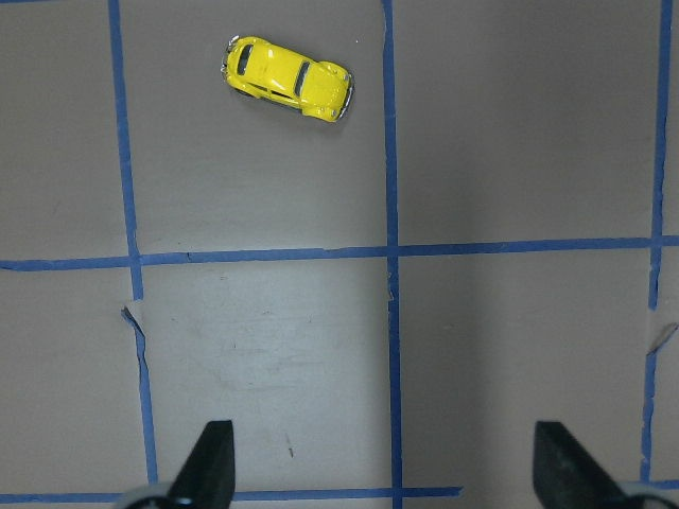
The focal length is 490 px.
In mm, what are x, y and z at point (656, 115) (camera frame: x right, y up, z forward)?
(280, 125, 439)

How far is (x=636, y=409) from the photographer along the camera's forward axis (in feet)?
1.551

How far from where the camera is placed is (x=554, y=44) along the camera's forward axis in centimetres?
43.4

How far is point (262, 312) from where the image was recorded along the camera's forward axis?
46.8 cm

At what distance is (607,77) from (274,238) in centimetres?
33.3

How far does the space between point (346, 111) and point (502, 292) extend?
221 millimetres

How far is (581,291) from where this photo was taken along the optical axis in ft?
1.509

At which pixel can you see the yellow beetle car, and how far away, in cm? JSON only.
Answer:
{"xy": [288, 80], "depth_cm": 41.4}

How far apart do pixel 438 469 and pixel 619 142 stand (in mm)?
352

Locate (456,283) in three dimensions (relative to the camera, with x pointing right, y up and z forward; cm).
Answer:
(10.6, -2.8, 46.1)

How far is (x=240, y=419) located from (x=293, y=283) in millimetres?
146

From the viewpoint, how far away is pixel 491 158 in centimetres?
44.7

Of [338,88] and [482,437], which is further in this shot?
[482,437]

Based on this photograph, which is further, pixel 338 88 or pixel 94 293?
pixel 94 293

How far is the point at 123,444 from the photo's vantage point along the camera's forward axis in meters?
0.487

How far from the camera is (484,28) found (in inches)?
17.06

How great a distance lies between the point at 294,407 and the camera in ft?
1.571
